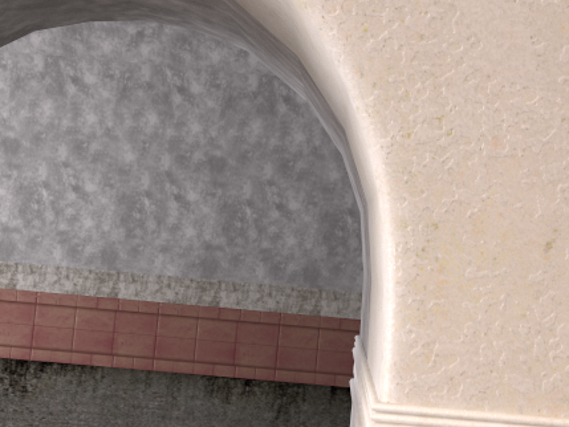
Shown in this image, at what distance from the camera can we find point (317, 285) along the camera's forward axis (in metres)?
11.7

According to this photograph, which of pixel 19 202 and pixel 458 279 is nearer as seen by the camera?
pixel 458 279

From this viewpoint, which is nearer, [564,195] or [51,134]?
[564,195]

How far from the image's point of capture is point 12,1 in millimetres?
5911

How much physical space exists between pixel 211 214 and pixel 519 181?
8.36 meters

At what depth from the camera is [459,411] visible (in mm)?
3516

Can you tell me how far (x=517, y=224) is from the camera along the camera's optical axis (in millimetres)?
3472

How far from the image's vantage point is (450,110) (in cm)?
341

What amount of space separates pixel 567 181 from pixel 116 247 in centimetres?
872

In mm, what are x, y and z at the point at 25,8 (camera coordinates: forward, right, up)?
(6095, -1319, 1051)

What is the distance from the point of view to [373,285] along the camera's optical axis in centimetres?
462

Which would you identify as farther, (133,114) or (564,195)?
(133,114)

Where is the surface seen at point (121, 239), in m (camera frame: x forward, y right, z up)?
(11.77, -1.60, -0.25)

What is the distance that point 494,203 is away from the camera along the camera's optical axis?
3465mm

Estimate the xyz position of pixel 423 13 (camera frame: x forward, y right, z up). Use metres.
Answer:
(3.32, 0.40, 0.57)

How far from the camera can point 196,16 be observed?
6.08 metres

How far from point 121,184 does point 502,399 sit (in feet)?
27.8

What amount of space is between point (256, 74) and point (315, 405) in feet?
11.0

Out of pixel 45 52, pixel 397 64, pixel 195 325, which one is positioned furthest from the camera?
pixel 195 325

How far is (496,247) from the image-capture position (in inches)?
137

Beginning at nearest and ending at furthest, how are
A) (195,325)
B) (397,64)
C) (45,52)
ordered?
(397,64)
(45,52)
(195,325)

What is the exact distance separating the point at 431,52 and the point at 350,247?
834 centimetres

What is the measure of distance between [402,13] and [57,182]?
8765 millimetres
